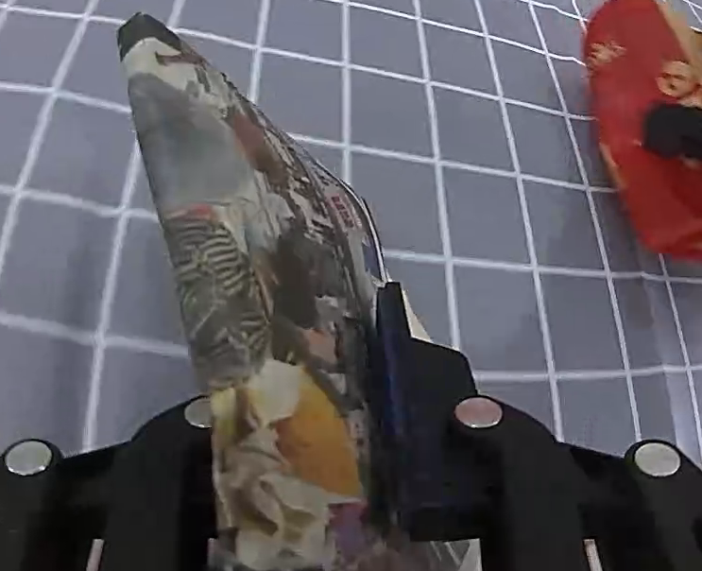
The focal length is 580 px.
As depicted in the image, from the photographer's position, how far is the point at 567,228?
0.19 m

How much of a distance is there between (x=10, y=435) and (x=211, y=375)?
8.5 centimetres

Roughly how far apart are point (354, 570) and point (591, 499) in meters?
0.03

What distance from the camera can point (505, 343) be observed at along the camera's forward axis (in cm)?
16.8

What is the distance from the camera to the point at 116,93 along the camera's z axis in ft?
0.53

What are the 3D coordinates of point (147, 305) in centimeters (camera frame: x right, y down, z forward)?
(-5.1, 0.6, 14.1)

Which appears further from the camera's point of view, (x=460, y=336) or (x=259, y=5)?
(x=259, y=5)

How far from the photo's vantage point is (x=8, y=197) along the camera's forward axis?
139mm

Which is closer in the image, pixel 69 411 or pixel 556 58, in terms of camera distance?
pixel 69 411

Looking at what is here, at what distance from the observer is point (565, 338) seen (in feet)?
0.57

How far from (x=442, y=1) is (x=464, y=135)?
7.7 centimetres

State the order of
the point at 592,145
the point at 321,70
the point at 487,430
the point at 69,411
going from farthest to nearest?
the point at 592,145
the point at 321,70
the point at 69,411
the point at 487,430

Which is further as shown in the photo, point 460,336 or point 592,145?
point 592,145

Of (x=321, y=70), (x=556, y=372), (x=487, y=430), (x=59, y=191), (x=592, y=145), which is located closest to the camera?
(x=487, y=430)

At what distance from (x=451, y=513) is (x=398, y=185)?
12.6cm

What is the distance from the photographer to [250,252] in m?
0.07

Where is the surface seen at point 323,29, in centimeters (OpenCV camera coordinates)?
(-1.0, -9.4, 20.0)

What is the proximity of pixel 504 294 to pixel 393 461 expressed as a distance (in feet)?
0.35

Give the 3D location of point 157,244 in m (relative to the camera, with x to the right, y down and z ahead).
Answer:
(-0.051, -0.010, 0.148)

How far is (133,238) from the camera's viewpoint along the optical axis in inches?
5.78

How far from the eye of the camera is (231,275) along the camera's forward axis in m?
0.07

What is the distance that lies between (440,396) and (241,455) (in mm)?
35

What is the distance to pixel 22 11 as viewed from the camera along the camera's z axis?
0.16 m
